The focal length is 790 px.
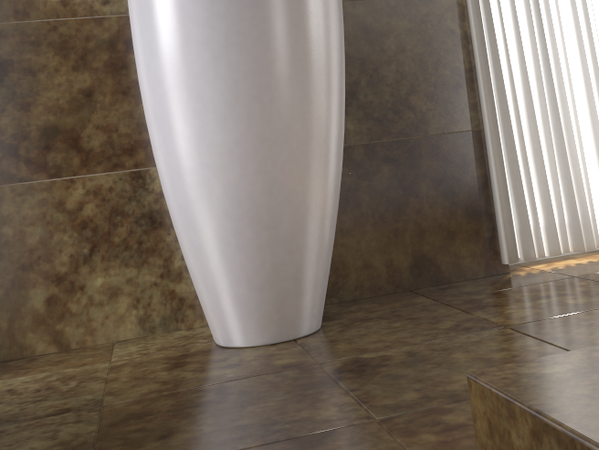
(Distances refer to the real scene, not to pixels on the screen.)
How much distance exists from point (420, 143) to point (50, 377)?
0.95m

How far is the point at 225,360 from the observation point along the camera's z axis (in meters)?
1.51

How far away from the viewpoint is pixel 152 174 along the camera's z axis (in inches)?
72.8

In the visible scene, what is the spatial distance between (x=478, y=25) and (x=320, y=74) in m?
0.62

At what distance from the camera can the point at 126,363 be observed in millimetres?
1612

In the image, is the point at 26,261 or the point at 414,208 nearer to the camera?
the point at 26,261

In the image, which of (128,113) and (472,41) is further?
(472,41)

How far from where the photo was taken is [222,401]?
49.4 inches

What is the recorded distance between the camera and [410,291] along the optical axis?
1.97 metres

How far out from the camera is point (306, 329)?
161 cm

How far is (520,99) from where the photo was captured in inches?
77.2

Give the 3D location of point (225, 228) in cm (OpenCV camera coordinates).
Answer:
(-14, 0, 152)

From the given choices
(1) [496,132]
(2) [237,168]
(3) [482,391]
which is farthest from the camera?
(1) [496,132]

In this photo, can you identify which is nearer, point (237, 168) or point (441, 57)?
point (237, 168)

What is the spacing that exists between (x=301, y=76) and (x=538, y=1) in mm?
832

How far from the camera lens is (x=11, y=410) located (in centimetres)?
139

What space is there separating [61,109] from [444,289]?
3.16ft

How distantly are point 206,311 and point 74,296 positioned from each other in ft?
1.19

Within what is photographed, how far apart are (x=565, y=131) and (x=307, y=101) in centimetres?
82

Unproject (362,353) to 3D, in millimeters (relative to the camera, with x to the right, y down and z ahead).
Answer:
(108, 205, 1413)

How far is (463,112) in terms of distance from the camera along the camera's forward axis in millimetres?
1983

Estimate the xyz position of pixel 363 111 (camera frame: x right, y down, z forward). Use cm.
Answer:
(16, -27, 193)

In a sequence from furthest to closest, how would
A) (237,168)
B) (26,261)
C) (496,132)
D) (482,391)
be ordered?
1. (496,132)
2. (26,261)
3. (237,168)
4. (482,391)
